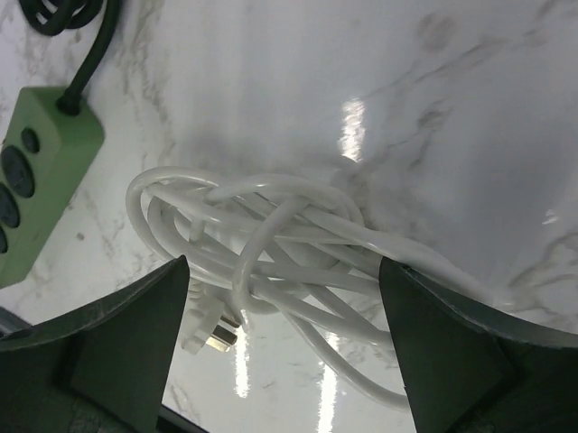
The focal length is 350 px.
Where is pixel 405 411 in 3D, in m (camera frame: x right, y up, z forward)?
(0.060, -0.099, 0.178)

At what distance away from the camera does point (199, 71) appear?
18.1 centimetres

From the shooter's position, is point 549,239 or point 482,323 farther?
point 549,239

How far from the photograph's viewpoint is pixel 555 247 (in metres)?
0.128

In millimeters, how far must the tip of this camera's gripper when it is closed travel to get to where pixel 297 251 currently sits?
29

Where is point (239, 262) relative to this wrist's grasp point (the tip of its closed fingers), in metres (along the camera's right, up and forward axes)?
(-0.019, 0.002, 0.003)

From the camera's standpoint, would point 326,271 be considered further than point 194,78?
No

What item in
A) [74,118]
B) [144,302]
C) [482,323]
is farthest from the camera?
[74,118]

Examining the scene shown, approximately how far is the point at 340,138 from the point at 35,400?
0.134 meters

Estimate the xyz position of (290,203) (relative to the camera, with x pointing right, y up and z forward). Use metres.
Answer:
(0.001, 0.006, 0.152)

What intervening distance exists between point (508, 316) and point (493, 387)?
0.024 meters

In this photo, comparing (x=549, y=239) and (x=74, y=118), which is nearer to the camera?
(x=549, y=239)

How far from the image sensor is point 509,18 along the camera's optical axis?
11.5 centimetres

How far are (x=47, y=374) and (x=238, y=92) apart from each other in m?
0.144

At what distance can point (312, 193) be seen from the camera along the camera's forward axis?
15.2cm

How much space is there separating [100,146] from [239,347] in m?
0.163

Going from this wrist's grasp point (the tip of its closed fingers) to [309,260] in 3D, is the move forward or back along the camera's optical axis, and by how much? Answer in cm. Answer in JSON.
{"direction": "forward", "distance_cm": 2.7}

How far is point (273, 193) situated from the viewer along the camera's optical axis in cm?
16.9

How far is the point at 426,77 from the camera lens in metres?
0.132

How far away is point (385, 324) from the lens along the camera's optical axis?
17.2 cm

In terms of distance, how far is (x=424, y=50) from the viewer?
0.425 feet

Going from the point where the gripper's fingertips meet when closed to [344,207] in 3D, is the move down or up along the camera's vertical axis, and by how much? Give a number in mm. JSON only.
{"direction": "up", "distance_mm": 25}

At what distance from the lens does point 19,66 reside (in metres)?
0.257

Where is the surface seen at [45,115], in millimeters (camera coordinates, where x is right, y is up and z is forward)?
(-144, 61, 209)

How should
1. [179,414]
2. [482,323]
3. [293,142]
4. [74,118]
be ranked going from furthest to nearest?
[179,414]
[74,118]
[293,142]
[482,323]

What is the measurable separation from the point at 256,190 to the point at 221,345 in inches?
4.45

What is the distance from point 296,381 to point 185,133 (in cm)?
16.0
